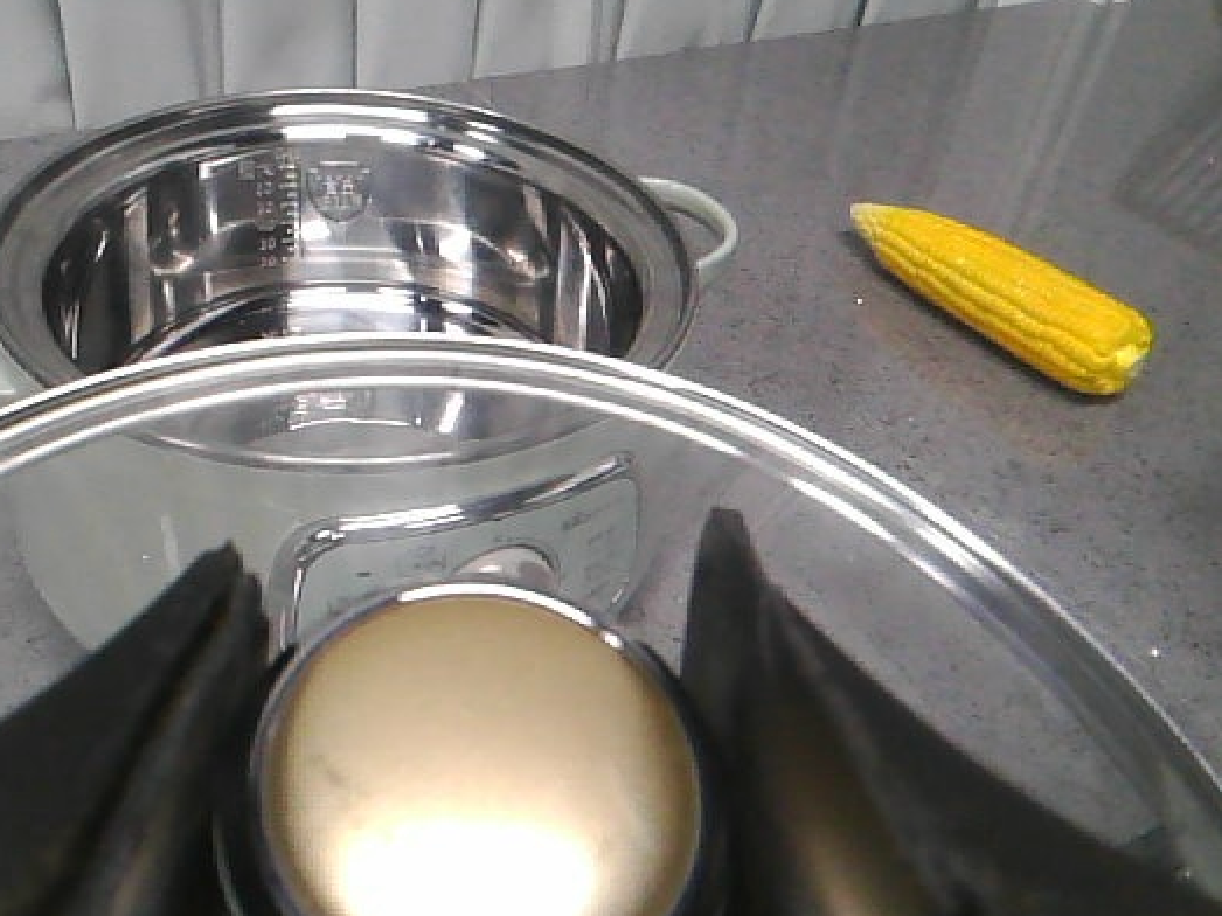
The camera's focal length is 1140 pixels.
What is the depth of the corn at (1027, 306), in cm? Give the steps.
Actual size ≈ 18.2 cm
Edges: (852, 208), (1137, 368)
Size in the image = √((1137 - 852)² + (368 - 208)²) = 327 px
Depth = focal length × actual size / size in the image = 1140 × 18.2 / 327 = 63.4 cm
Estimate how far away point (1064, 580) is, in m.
0.480
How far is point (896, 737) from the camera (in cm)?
8.8
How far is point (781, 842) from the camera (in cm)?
9.2
